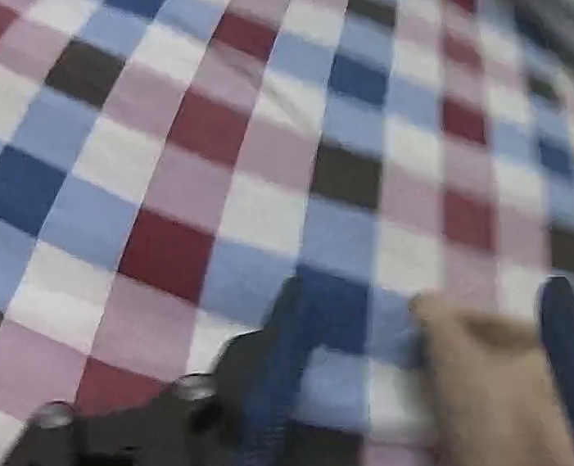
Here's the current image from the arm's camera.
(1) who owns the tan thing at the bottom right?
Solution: can't tell from the photo
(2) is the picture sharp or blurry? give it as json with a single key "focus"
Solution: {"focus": "blurry"}
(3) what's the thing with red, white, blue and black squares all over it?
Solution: a checked cloth
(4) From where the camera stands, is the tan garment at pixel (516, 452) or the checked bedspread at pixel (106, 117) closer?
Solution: the tan garment
